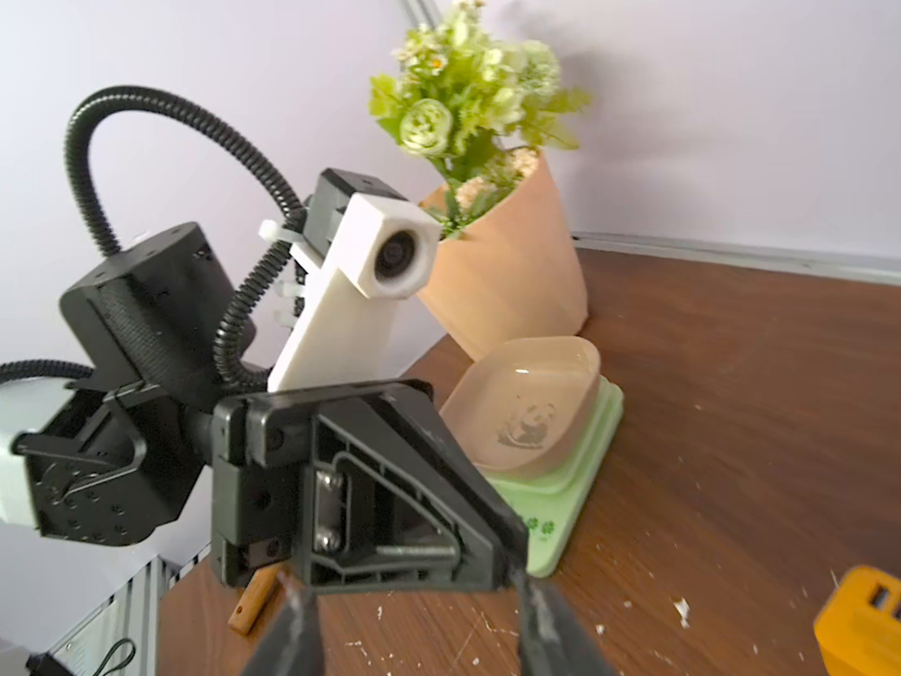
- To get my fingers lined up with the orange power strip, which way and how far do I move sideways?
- 225 mm to the right
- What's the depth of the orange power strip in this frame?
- 252 mm
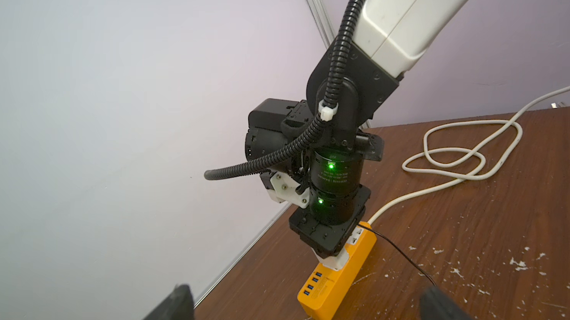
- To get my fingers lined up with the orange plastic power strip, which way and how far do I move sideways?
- 26 mm to the right
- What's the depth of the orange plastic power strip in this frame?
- 365 mm
